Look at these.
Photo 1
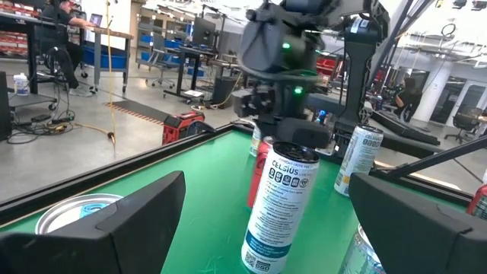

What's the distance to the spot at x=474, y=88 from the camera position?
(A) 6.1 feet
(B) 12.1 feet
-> B
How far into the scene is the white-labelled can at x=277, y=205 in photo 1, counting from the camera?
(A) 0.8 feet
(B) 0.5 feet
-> A
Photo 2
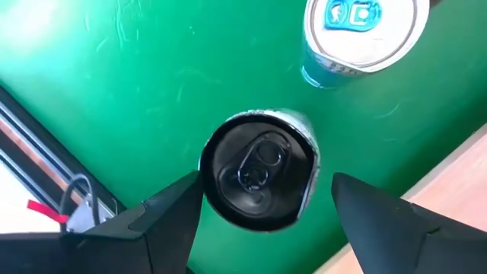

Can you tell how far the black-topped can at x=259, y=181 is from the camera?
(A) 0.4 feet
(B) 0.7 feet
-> A
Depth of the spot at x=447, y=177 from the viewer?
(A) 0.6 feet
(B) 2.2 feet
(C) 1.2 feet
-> A
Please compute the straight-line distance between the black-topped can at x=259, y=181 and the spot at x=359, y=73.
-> 0.2 feet
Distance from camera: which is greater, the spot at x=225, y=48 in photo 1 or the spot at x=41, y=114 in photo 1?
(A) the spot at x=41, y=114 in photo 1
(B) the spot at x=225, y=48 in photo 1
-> B
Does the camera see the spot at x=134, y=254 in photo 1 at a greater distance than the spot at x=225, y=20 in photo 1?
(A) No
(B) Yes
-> A
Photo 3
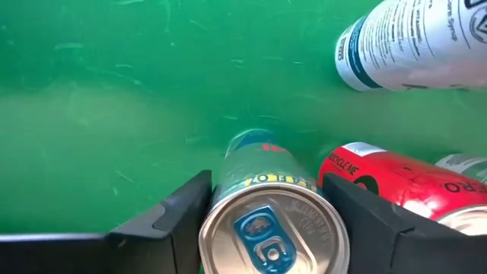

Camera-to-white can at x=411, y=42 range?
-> 0.3 feet
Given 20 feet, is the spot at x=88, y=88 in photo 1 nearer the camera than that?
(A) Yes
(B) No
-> A
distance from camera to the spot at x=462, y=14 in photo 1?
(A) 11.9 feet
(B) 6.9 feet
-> A
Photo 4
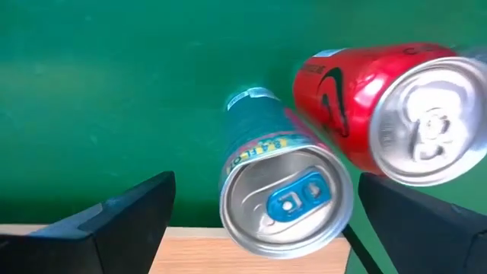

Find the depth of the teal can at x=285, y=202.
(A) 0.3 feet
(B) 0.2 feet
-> A
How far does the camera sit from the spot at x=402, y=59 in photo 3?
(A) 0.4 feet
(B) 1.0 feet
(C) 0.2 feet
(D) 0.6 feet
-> A
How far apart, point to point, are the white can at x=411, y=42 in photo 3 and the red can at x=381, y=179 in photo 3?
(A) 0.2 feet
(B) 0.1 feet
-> A
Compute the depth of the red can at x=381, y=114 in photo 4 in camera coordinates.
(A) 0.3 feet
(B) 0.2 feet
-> A
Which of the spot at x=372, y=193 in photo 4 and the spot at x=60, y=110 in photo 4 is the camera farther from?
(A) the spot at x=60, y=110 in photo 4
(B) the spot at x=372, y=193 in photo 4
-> A
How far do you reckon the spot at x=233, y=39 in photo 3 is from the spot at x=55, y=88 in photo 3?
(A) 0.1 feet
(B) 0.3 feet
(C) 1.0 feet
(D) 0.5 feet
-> D
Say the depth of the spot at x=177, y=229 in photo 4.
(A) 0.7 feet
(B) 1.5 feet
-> A
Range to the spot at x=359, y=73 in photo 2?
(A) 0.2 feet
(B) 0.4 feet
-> B
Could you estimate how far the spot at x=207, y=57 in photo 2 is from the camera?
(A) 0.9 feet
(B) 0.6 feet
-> A
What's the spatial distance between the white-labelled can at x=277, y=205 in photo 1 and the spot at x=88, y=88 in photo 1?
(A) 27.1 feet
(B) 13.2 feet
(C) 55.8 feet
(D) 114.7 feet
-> B
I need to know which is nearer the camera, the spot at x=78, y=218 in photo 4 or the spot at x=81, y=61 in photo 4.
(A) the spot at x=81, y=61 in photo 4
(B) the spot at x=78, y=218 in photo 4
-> B
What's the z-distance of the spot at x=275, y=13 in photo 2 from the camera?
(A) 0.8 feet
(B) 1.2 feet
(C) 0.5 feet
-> A
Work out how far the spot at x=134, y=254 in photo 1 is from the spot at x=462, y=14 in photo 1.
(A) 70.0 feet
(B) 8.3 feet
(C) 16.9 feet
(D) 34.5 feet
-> C
